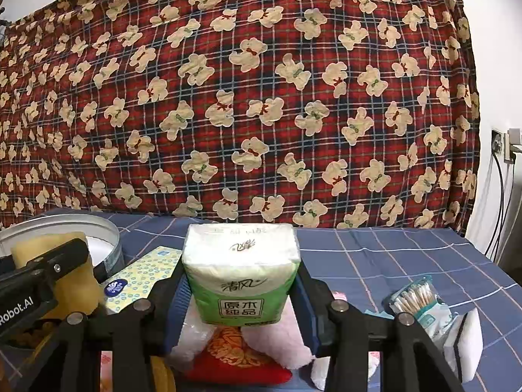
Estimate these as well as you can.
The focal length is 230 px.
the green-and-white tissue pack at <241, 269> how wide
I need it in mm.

46

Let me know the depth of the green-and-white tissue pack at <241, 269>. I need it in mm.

90

